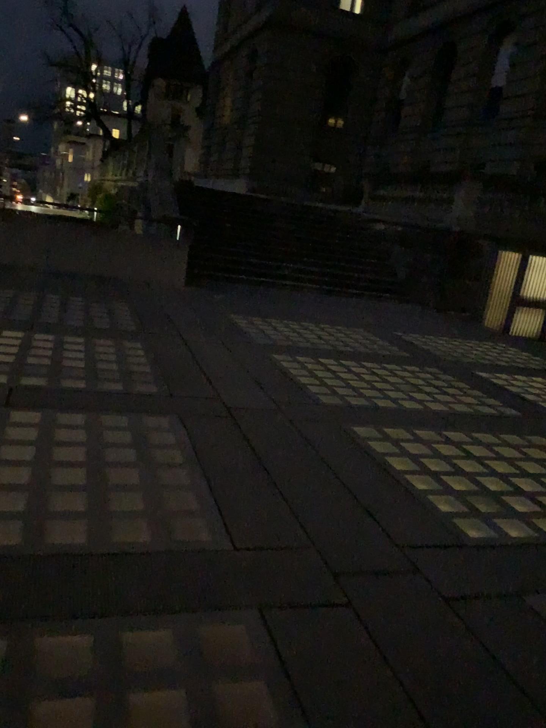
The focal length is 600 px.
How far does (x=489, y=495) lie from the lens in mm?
3691

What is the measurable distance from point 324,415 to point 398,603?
2198mm

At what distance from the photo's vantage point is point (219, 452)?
3639 millimetres

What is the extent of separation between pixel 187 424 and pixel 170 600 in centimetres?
180

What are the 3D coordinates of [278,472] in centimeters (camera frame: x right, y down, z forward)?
(4, 68, 351)

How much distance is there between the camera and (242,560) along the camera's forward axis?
258 centimetres

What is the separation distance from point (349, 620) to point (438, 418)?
115 inches

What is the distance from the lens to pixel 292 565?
8.53 ft

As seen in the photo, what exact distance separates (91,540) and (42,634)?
60 centimetres

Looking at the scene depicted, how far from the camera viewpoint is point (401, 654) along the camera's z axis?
2.18 meters

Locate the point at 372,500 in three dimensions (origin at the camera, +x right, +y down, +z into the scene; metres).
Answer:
(0.56, 0.81, 3.35)

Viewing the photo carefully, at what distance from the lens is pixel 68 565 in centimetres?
234

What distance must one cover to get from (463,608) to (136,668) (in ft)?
4.50

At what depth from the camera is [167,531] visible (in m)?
2.71

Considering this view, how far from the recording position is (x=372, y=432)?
14.5 feet

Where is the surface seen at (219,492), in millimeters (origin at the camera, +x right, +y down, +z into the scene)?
(-277, 711, 3150)

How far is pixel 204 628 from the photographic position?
212 centimetres
